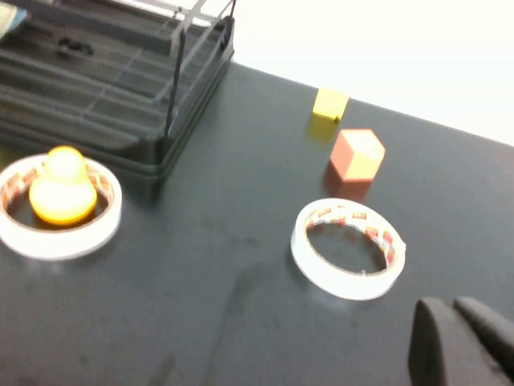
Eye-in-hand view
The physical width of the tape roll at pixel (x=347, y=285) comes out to 0.090 m.
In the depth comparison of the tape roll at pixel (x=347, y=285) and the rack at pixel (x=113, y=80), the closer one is the tape roll.
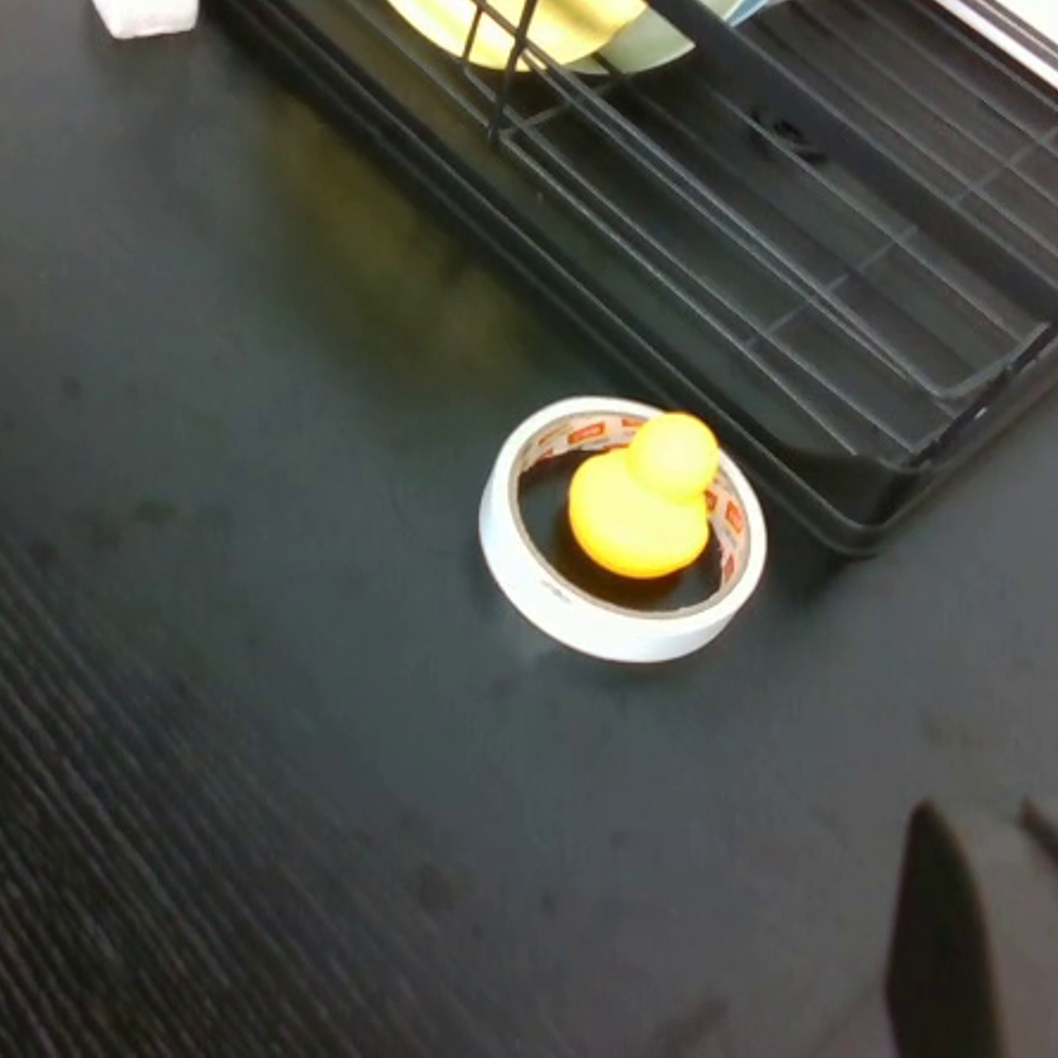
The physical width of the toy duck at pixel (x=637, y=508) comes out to 0.043 m.
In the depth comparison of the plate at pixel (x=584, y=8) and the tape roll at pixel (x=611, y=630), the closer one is the tape roll.
